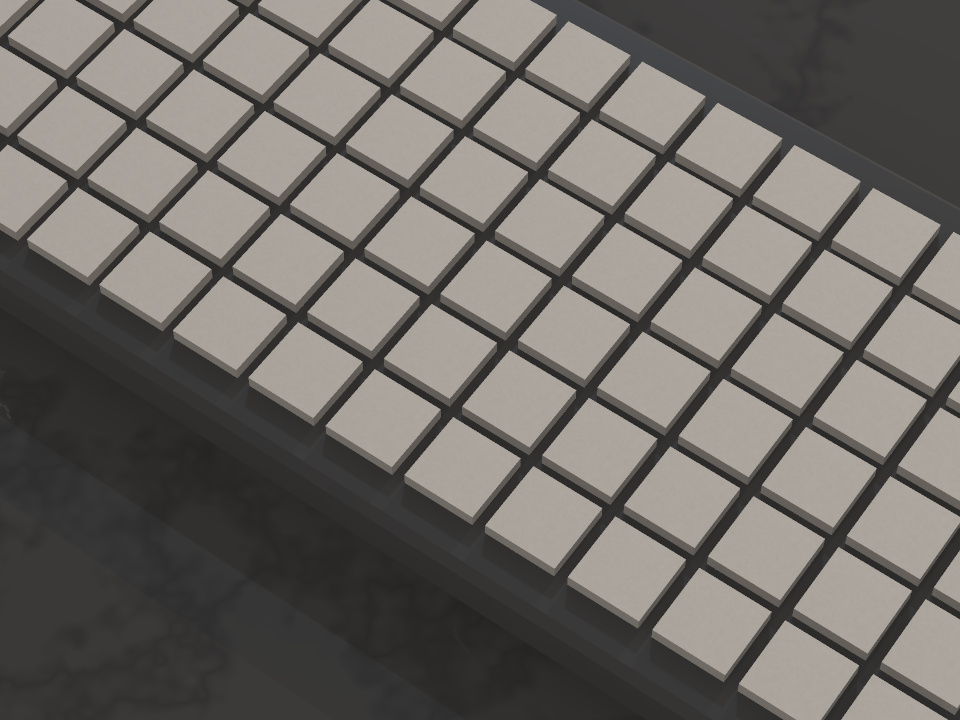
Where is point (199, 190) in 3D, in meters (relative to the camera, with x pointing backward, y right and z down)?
(-0.554, -0.058, -0.035)

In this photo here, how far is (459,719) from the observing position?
509 millimetres

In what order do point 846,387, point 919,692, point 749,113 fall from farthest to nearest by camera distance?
point 749,113
point 846,387
point 919,692

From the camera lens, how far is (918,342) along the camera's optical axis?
534mm

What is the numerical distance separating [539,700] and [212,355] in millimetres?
94

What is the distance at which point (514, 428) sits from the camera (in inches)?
20.60

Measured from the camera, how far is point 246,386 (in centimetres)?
53.2

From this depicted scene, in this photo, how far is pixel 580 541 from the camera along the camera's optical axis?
0.513 metres

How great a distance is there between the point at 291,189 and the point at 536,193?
0.051 meters

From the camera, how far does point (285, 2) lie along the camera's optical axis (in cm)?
58.1

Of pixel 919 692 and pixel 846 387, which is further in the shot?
pixel 846 387

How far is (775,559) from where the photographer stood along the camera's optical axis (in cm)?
50.8

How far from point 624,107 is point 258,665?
0.142 meters

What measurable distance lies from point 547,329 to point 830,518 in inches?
2.69

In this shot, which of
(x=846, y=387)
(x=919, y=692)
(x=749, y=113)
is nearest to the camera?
(x=919, y=692)

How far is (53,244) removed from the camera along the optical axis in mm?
546

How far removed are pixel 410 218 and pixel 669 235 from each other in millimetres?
53

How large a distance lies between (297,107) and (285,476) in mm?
84

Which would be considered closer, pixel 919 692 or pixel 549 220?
pixel 919 692

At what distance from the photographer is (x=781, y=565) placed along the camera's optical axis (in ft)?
1.664

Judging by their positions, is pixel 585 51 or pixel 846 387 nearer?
pixel 846 387

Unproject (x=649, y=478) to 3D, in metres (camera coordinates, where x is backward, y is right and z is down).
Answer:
(-0.517, 0.033, 0.023)

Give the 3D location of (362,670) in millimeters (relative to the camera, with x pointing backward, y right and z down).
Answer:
(-514, -22, 59)
